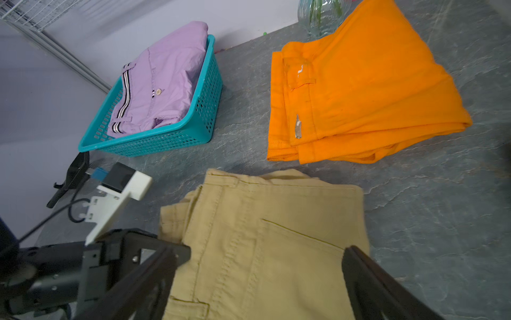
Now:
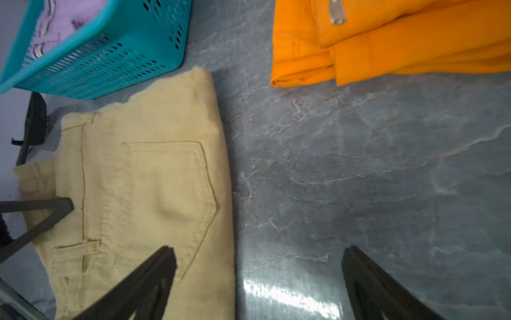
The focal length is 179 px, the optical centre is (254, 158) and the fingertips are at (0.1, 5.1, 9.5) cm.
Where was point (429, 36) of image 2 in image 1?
[336, 147]
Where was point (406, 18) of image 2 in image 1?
[326, 138]
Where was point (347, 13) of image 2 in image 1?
[301, 134]
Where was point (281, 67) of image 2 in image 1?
[272, 151]
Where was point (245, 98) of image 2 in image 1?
[251, 165]
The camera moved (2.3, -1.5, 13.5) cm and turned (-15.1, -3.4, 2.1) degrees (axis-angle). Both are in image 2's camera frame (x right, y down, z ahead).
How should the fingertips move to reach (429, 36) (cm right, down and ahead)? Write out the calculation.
Same point in image 1: (336, 147)
Lens distortion: small
Corrected for the turn = (336, 147) rotated by (15.1, 3.4, -2.1) degrees = (353, 93)
Parallax in x = 353 − 429 = -76 px
Pixels from centre = 353 − 254 = 99 px
Depth = (focal length × move right − pixels from centre × move ahead) / parallax = (179 × 2.3 − 99 × 13.5) / (-76) = (411.7 − 1336.5) / (-76) = -924.8 / (-76) = 12.2 cm
Right of the camera ≈ 12.0 cm
Down from the camera ≈ -7.7 cm
From the fingertips = (right, down, depth) − fingertips = (12.0, -7.7, 12.2) − (0.1, 5.1, 9.5) = (11.9, -12.8, 2.7) cm
Between the fingers? no
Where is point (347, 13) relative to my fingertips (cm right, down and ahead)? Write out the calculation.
Same point in image 1: (301, 134)
Lens distortion: small, but non-square pixels can throw off triangulation
Depth ≈ 13.4 cm
Right of the camera ≈ 7.0 cm
Down from the camera ≈ -10.1 cm
From the fingertips = (right, down, depth) − fingertips = (7.0, -10.1, 13.4) − (0.1, 5.1, 9.5) = (6.9, -15.2, 3.9) cm
Between the fingers? no
